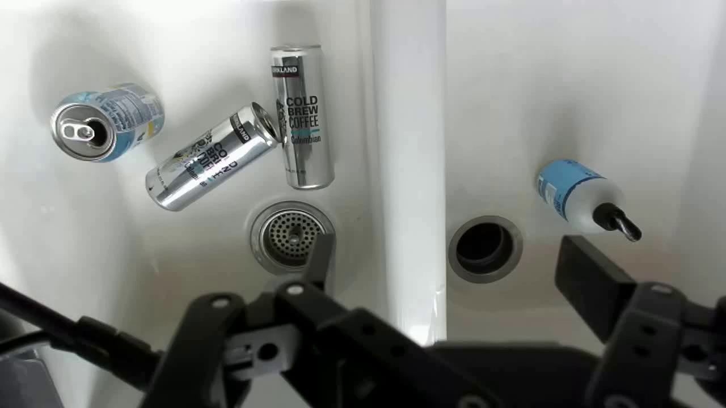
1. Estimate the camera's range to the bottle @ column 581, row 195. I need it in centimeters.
The depth is 48 cm.
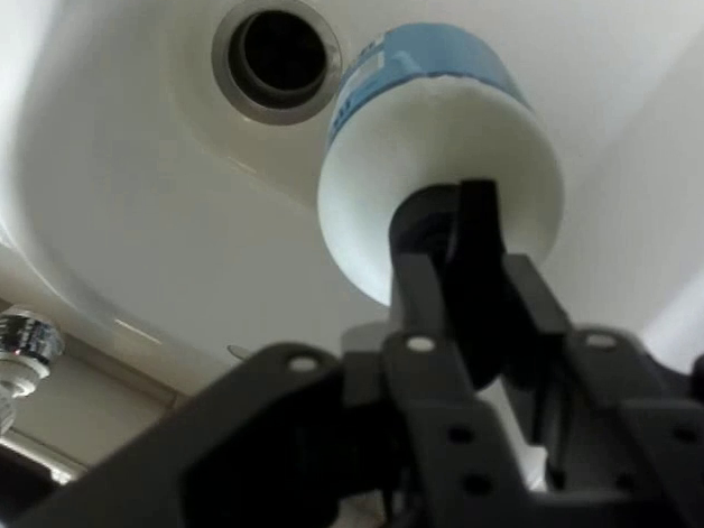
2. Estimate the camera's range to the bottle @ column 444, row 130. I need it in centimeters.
The depth is 19 cm.
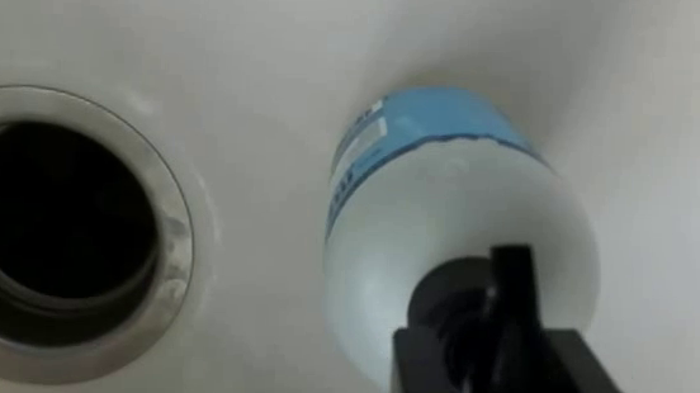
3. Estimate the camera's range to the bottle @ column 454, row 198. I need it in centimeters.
The depth is 21 cm.
